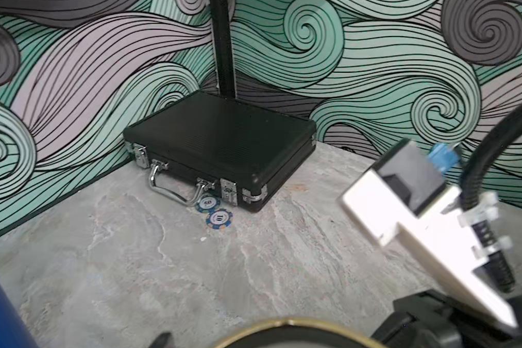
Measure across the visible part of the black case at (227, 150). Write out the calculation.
Actual span ~ 31.1 cm
Opposite edges: (134, 124), (294, 170)
Span in the image = sqrt((294 - 134)**2 + (170 - 124)**2) = 166 px
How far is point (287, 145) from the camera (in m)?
0.585
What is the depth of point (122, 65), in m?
0.650
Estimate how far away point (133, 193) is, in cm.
58.5
